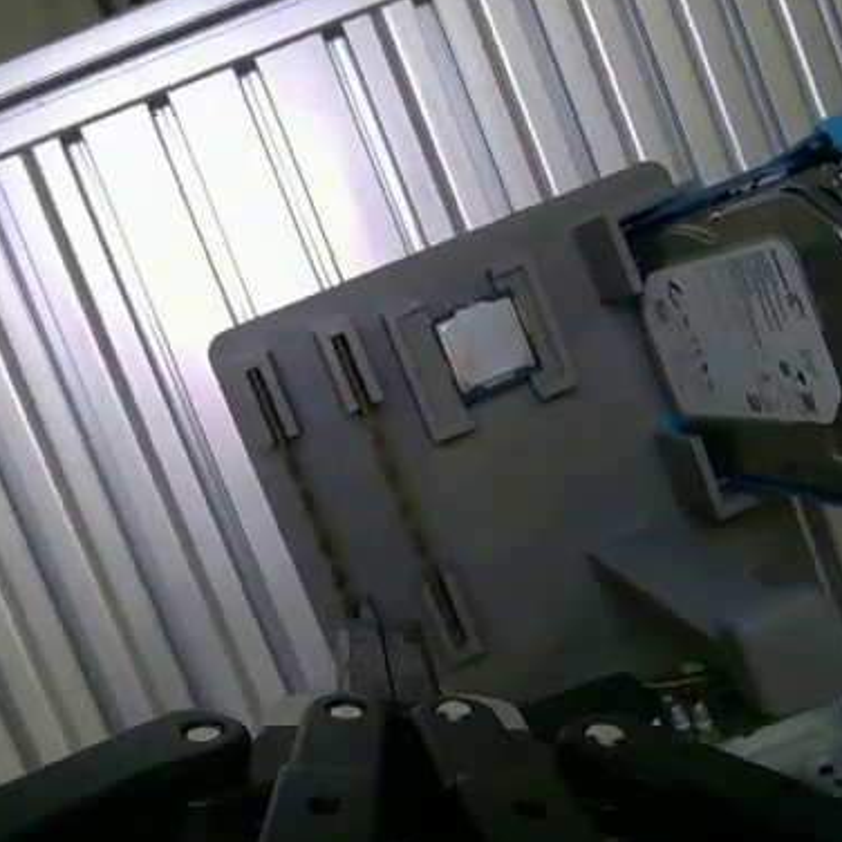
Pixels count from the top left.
Before I do anything, I need to know how wide the square silver processor chip at (484, 345) is. No need to be exact.
Close to 0.03 m.
Give the depth of the square silver processor chip at (484, 345) relative to the camera. No need to be exact.
Close to 0.35 m.
